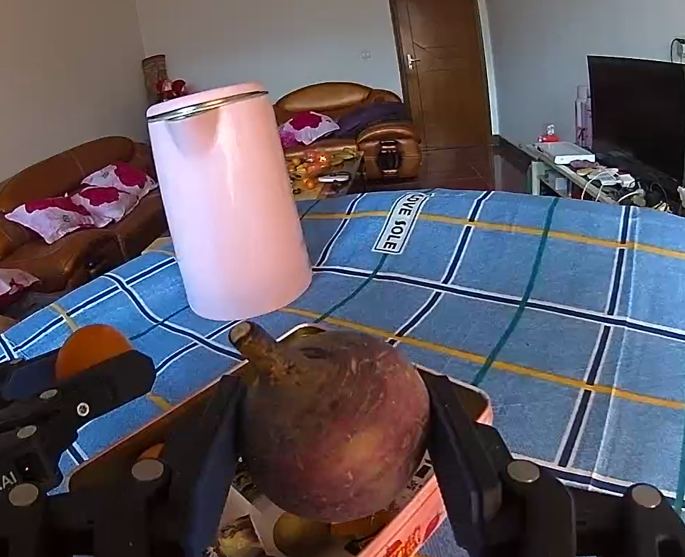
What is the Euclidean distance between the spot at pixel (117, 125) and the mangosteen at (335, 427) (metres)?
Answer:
Roughly 4.207m.
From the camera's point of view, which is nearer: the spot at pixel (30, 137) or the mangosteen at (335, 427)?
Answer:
Going with the mangosteen at (335, 427).
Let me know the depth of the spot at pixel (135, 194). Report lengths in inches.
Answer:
103.9in.
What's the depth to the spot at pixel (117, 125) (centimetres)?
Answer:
345.9cm from the camera.
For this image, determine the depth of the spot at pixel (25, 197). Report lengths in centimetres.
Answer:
Depth: 207.7cm.
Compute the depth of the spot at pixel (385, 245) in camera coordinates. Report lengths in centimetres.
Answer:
Roughly 45.7cm.
